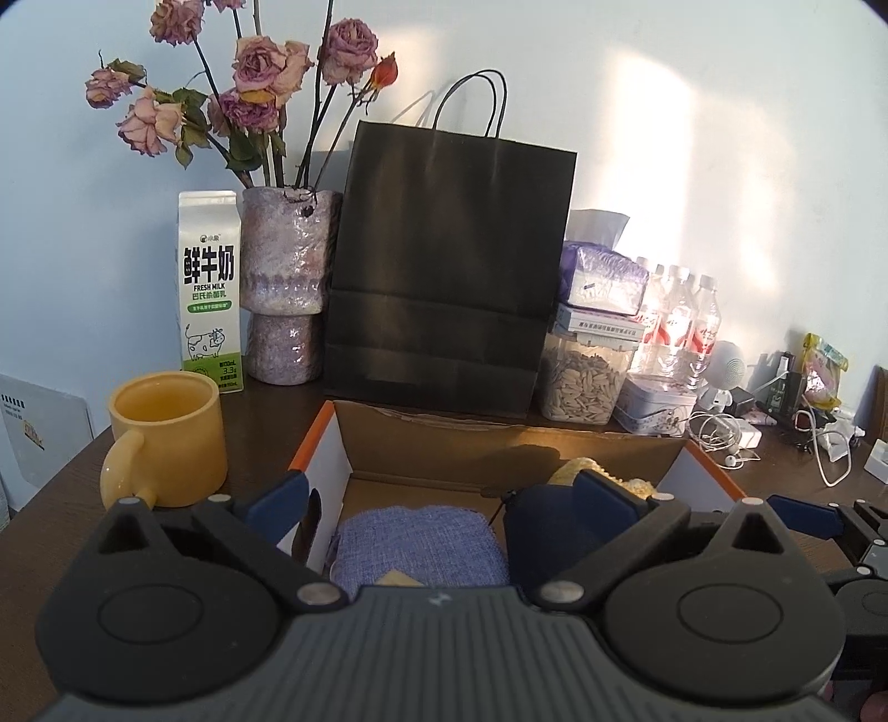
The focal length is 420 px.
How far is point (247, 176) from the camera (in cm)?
41.0
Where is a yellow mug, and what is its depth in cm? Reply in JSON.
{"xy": [167, 457], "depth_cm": 24.3}
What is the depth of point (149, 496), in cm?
23.7
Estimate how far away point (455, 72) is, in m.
0.464
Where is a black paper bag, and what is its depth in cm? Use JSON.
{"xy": [448, 244], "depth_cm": 45.0}
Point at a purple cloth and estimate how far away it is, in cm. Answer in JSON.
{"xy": [439, 545], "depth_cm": 22.0}
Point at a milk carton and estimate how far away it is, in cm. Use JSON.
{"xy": [208, 214], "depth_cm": 37.6}
